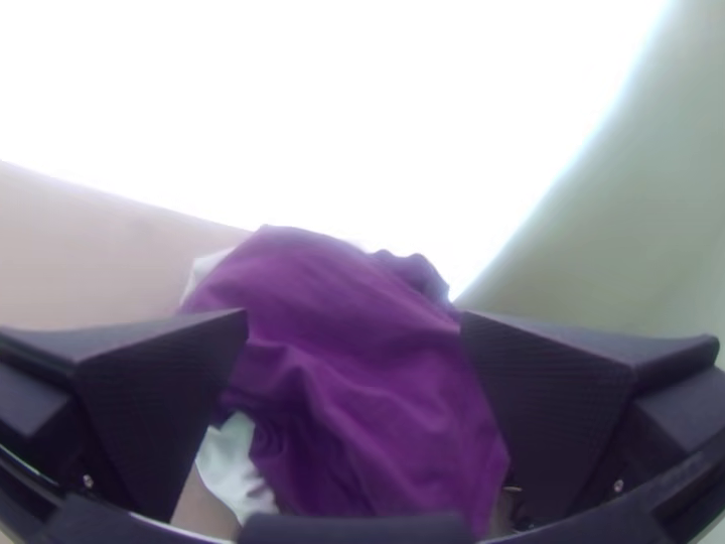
Could you estimate how far the spot at 374,55 is from the camera? [cm] No need to be exact. Reply in plain English.
Answer: Seen from the camera, the spot at 374,55 lies at a depth of 43 centimeters.
quick q: the spot at 312,453 under 30 centimeters from the cam?
Answer: yep
I wonder if the spot at 411,186 is further away from the camera than the spot at 324,408.
Answer: yep
Checking: how far is the spot at 347,479 from my camera right now? [cm] No need to be exact. Reply in plain English.
Answer: From the lens, the spot at 347,479 is about 16 centimeters away.
Could you estimate how far the spot at 155,32 is from the camera? [cm] No need to be exact. Reply in plain English.
Answer: The distance from the camera to the spot at 155,32 comes out to 37 centimeters.
What's the depth of the spot at 182,62 in this frame? [cm] No need to be exact. Reply in plain English.
Answer: Along the camera's viewing axis, the spot at 182,62 is 42 centimeters out.
